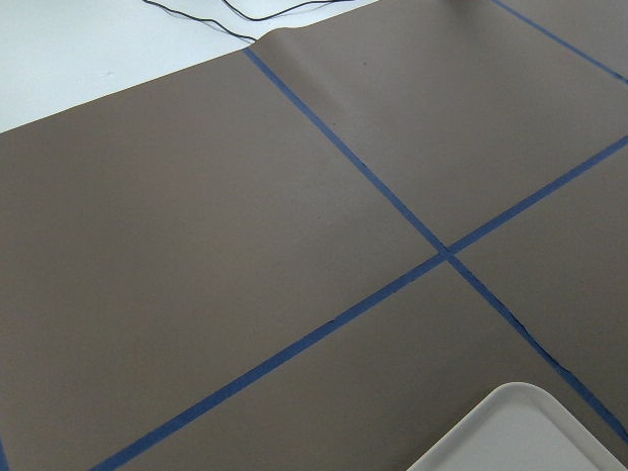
depth of the spot at [87, 151]: 52.1 cm
more remote of the spot at [518, 274] and the spot at [419, 450]: the spot at [518, 274]
camera-to-spot at [359, 84] distance: 60.2 cm
which farther the spot at [287, 243] or the spot at [514, 75]: the spot at [514, 75]
depth reading for the spot at [184, 273]: 43.4 cm
point-to-point distance the spot at [359, 84]–the spot at [184, 273]: 33.4 cm
